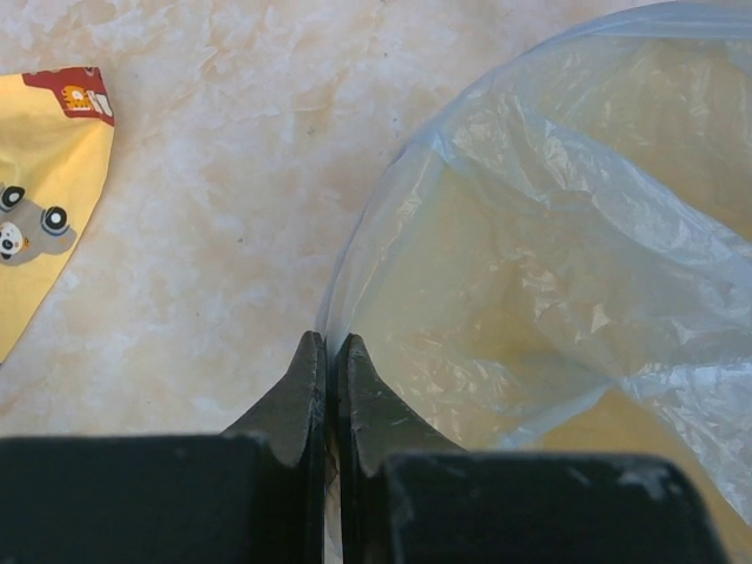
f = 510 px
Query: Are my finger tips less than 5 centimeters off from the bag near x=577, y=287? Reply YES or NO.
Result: NO
